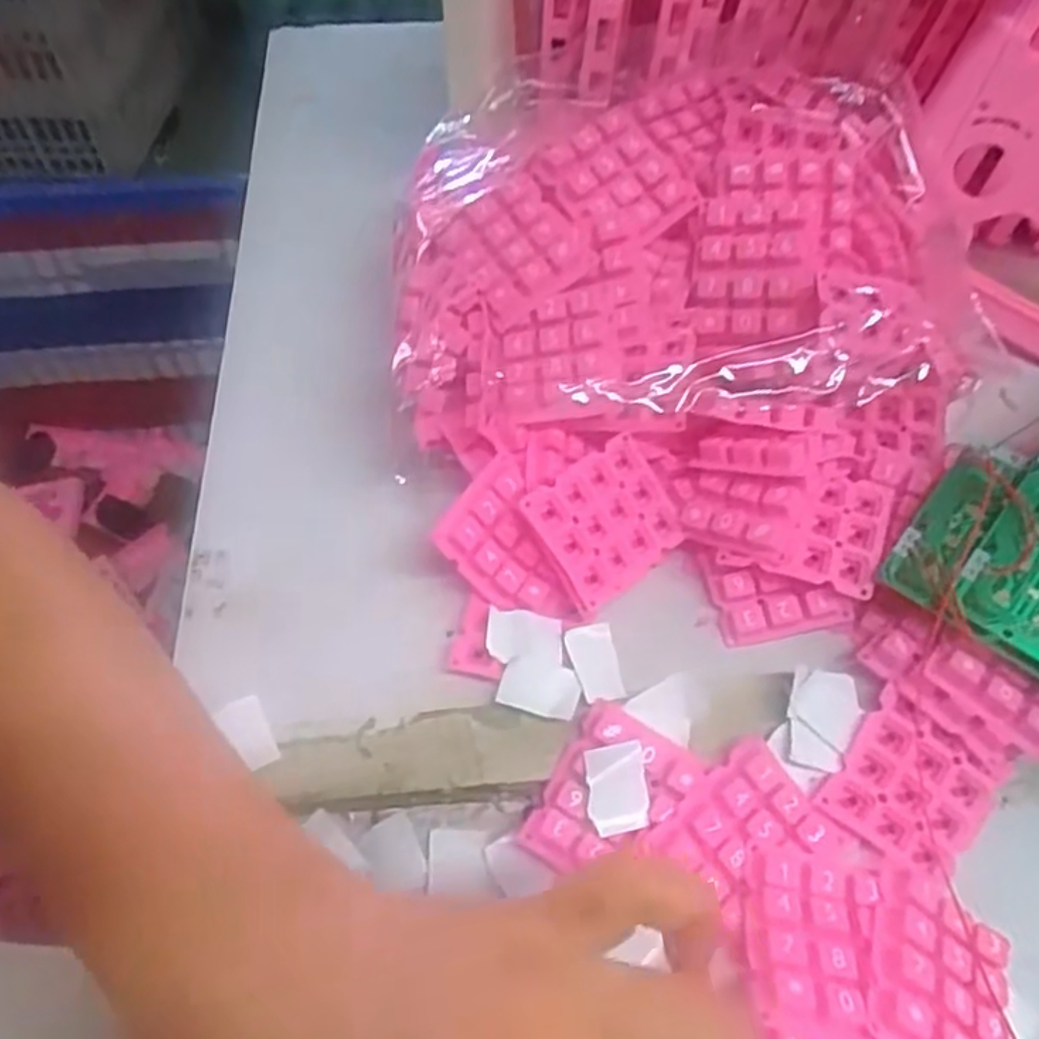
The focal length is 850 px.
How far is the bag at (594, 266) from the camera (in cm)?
37.9
